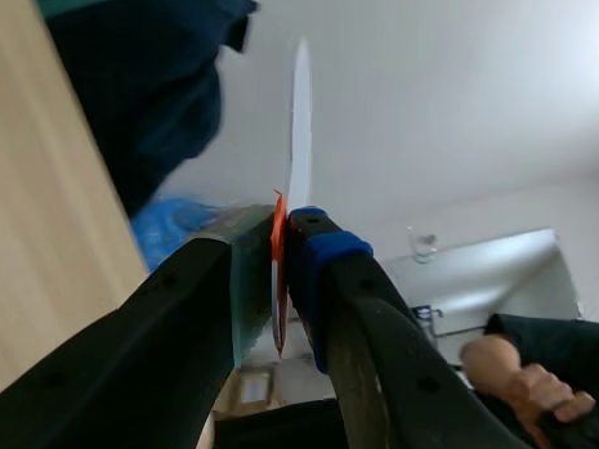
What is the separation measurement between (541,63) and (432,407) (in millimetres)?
1630

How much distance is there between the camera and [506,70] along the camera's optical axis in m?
1.461

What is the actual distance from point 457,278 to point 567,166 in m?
0.770

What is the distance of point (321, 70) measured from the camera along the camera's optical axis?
4.521 feet

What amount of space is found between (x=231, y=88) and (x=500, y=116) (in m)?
0.935

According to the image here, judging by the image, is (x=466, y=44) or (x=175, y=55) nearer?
(x=175, y=55)

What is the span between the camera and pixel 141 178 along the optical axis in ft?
1.999

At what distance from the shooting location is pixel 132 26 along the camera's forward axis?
48.7 cm

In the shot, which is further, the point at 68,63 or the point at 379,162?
the point at 379,162

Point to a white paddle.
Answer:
[300,124]

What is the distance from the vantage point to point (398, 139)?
5.854 feet

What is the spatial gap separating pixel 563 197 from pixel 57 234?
2.385 m

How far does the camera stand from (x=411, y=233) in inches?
97.14

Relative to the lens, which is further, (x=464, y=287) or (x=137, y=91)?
(x=464, y=287)

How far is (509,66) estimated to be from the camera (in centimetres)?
144.2

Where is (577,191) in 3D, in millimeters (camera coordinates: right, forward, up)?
(1311, 2284, 157)

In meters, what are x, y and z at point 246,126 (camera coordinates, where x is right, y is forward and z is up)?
(-0.164, 1.585, 0.307)

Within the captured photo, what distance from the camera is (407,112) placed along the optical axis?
63.97 inches
